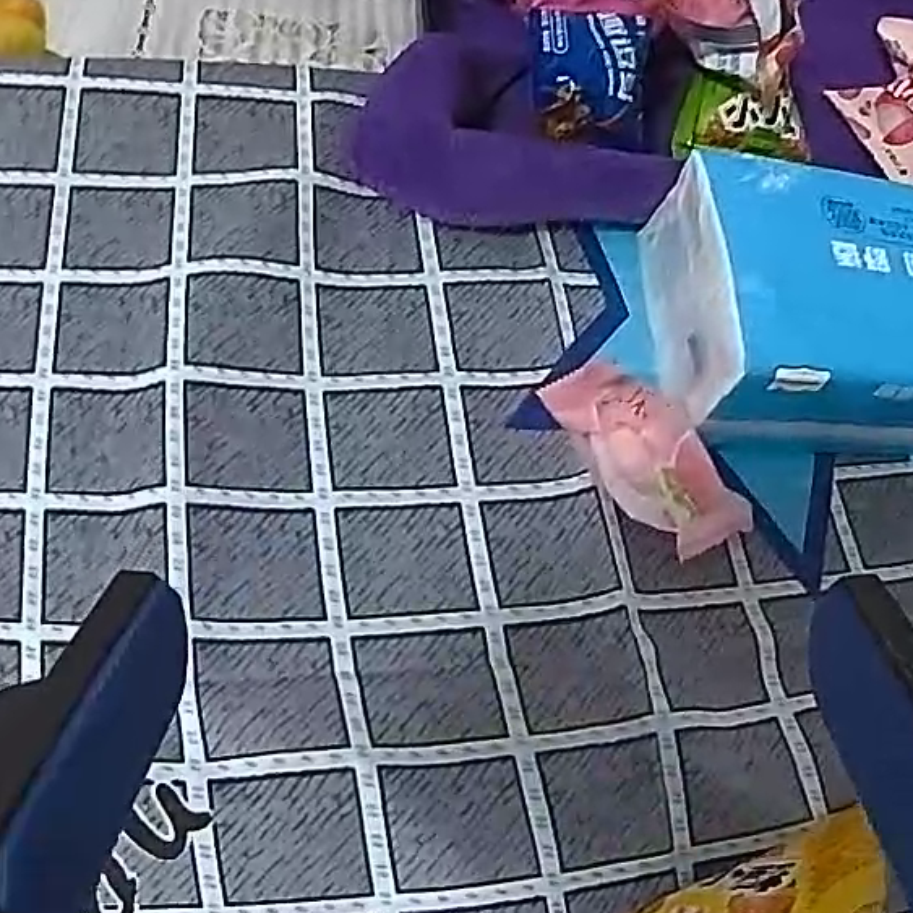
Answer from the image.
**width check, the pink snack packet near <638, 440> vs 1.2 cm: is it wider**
Yep

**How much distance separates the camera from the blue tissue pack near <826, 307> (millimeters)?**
The depth is 288 mm.

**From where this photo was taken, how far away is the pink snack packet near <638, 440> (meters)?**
Around 0.279 m.

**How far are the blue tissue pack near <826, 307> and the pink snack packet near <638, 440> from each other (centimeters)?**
Just about 7.1 cm.

